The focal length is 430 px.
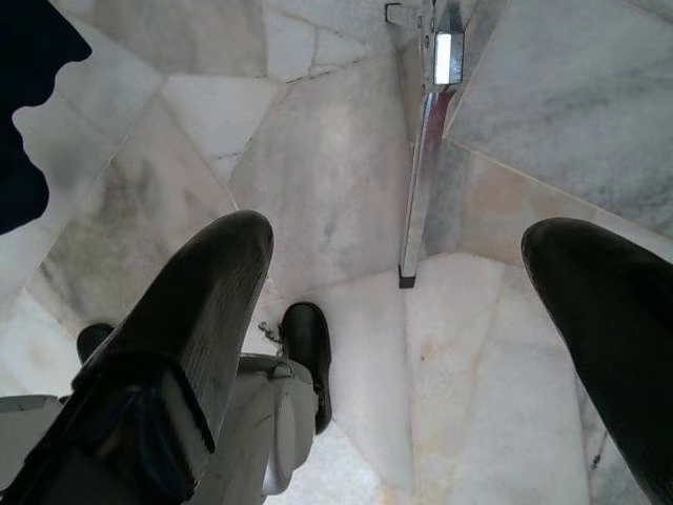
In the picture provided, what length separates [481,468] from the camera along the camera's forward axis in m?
0.631

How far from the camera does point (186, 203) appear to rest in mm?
651

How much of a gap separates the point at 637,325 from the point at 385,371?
0.596 m

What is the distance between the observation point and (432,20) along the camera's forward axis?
29.5 centimetres

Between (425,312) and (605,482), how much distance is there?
0.360 m

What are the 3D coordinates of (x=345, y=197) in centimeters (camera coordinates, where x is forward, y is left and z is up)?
(63.9, -1.2, 7.2)

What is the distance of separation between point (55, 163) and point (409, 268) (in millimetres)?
565

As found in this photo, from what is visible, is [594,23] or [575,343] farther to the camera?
[594,23]

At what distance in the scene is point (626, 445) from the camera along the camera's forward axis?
7.0 cm

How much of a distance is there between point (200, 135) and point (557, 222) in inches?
24.85

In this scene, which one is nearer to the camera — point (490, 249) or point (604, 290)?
point (604, 290)

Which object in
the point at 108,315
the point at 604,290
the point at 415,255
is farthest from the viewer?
the point at 108,315

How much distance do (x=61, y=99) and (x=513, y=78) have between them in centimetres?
68.9

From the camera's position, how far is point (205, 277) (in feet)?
0.229

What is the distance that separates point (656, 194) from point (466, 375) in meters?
0.383

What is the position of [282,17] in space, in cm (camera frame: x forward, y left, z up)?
(64.0, 8.3, 34.3)

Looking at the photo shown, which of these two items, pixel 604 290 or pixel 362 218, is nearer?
pixel 604 290

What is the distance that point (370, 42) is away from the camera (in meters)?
0.634

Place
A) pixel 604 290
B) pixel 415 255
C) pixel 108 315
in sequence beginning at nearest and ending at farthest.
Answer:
pixel 604 290 < pixel 415 255 < pixel 108 315

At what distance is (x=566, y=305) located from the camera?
0.085m

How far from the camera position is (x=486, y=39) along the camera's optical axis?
24.69 inches

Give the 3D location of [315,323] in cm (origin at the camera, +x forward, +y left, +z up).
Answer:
(62.1, 3.1, -11.3)

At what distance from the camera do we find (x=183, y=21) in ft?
2.131
